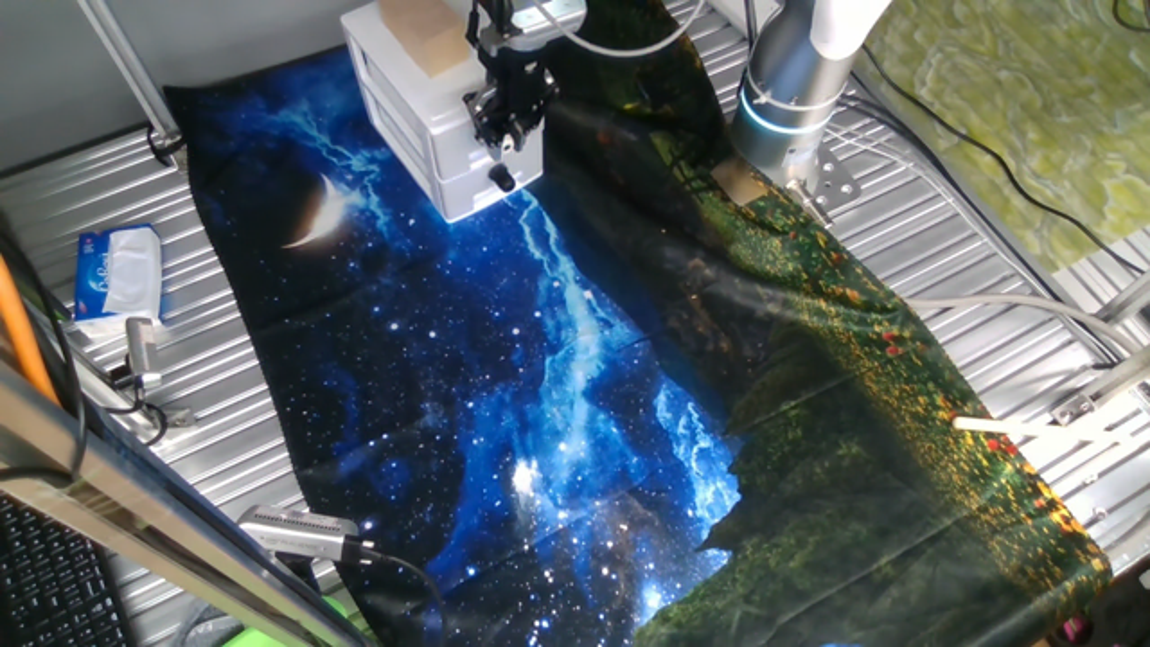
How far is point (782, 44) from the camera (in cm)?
98.2
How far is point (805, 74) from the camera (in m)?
0.993
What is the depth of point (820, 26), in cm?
91.7
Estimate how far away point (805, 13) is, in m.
0.920
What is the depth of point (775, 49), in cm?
99.6
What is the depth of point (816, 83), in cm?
100.5
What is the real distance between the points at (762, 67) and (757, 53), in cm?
2.2
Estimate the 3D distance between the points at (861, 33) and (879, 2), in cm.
4.3
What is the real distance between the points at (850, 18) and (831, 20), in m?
0.026
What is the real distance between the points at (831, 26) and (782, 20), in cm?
7.2
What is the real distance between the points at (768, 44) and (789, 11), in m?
0.063
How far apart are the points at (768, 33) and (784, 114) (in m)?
0.105
